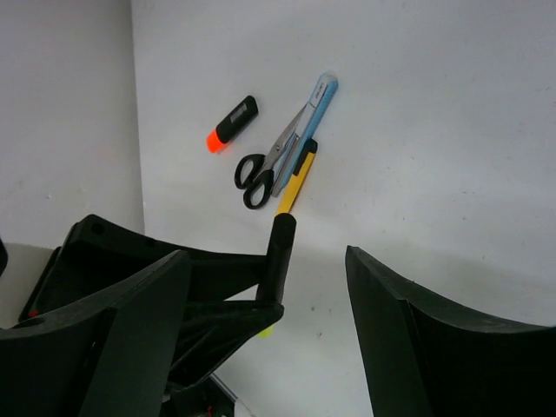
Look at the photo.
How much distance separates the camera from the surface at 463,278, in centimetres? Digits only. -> 23
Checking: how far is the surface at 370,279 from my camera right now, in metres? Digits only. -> 0.11
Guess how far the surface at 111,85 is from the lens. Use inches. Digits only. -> 28
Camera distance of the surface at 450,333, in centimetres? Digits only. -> 6
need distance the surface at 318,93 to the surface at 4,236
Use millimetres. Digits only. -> 661
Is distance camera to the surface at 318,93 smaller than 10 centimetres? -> No.
